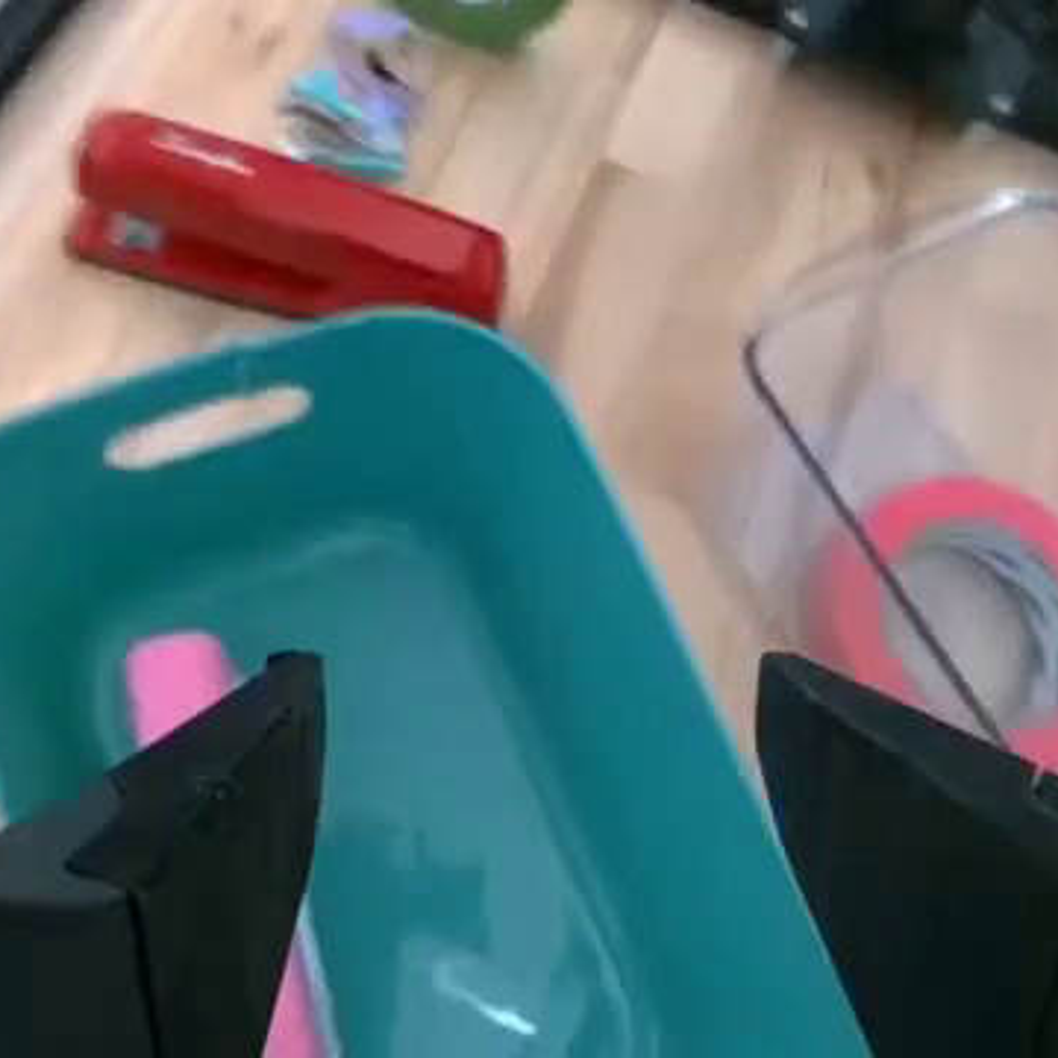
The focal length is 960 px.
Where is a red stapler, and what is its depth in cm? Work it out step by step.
Position in the image: (216, 218)
Edges: (78, 177), (500, 295)
Size in the image = sqrt((500 - 78)^2 + (295 - 177)^2) = 438 px
Physical size ≈ 16.4 cm
Depth = focal length * physical size / size in the image = 960 * 16.4 / 438 = 35.9 cm
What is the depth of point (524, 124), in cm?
44.7
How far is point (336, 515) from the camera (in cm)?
35.6
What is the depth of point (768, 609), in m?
0.383
